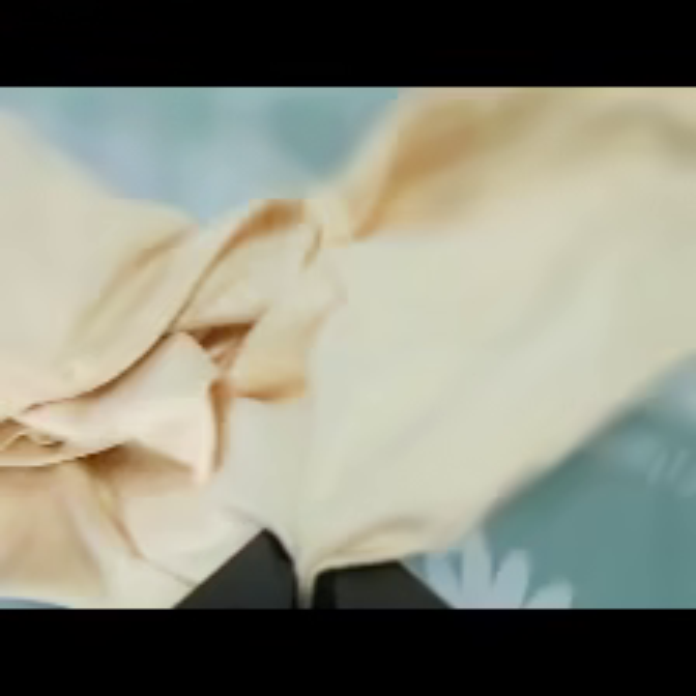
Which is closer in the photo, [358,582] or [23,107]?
[358,582]

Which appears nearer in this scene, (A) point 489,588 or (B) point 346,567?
(B) point 346,567

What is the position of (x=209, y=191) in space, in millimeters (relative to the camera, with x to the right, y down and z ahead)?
(-46, -98, 356)

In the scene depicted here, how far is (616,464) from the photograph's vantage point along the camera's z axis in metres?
0.258

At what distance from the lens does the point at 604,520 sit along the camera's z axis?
0.868ft

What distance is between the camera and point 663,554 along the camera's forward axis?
0.834ft

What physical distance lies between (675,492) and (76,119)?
362mm

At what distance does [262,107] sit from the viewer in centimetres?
32.8

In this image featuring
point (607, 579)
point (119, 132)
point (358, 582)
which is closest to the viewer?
point (358, 582)

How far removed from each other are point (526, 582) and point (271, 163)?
0.214m

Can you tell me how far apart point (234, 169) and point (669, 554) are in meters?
0.248

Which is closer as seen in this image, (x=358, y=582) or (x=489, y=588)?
(x=358, y=582)

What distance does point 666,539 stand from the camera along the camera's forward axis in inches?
9.94

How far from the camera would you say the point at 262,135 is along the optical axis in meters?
0.330

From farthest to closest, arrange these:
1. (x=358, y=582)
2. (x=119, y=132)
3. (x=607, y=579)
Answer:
(x=119, y=132), (x=607, y=579), (x=358, y=582)

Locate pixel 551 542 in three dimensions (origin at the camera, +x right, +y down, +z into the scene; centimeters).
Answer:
(9.7, 6.1, 27.8)

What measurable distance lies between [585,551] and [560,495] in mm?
23

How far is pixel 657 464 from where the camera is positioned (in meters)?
0.250

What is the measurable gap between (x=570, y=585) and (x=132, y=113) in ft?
1.038

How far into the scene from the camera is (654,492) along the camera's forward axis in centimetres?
25.2

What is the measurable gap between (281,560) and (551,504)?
157 mm

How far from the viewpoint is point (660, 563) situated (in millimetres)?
255

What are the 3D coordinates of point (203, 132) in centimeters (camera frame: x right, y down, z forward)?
(-4.9, -12.7, 35.4)
